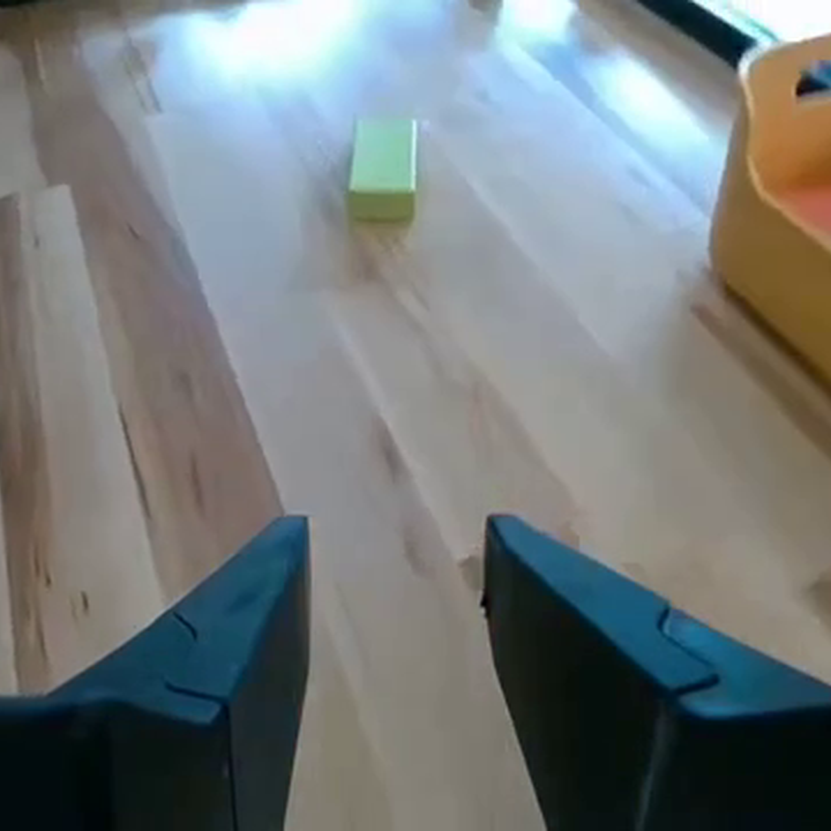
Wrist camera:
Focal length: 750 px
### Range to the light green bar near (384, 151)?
Estimated at 348 mm.

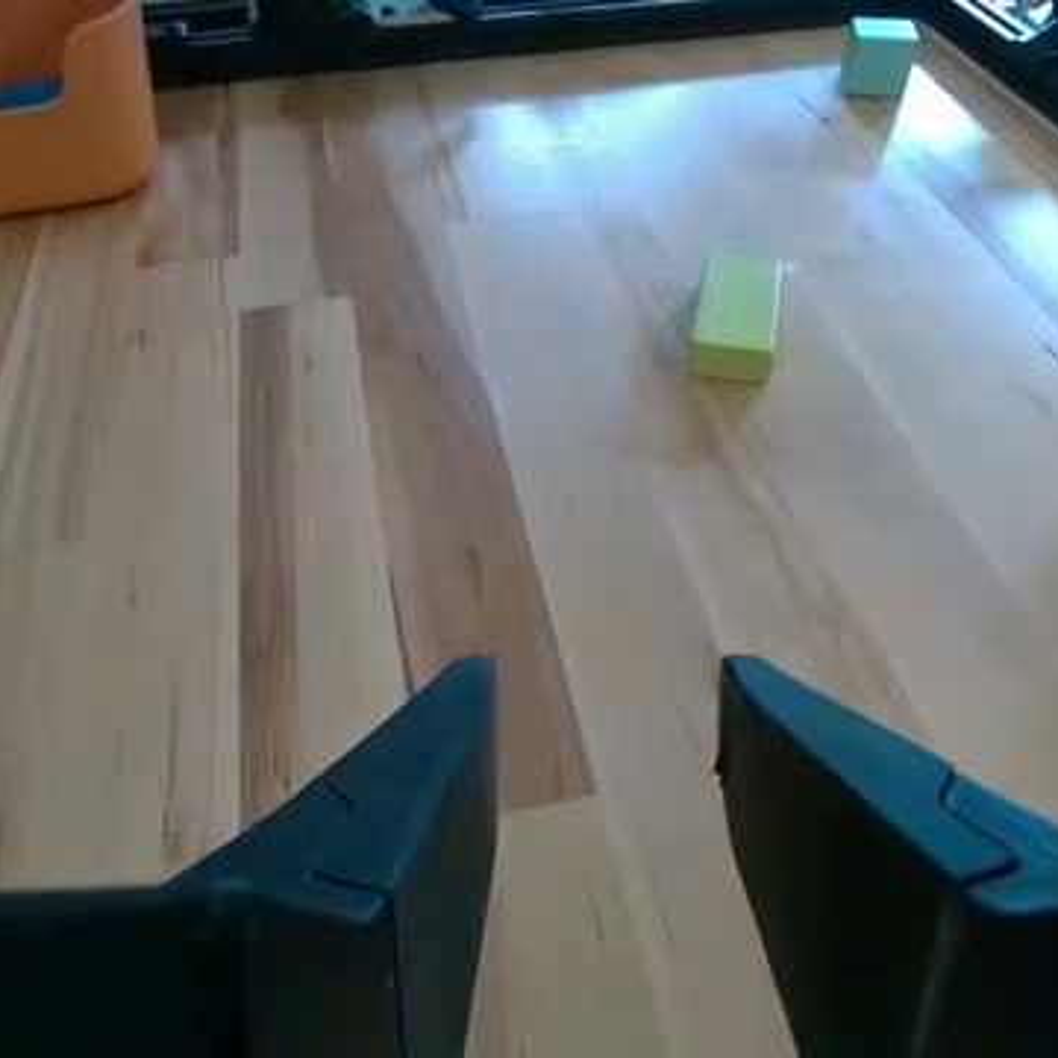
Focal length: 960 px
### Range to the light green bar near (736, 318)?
Estimated at 347 mm.

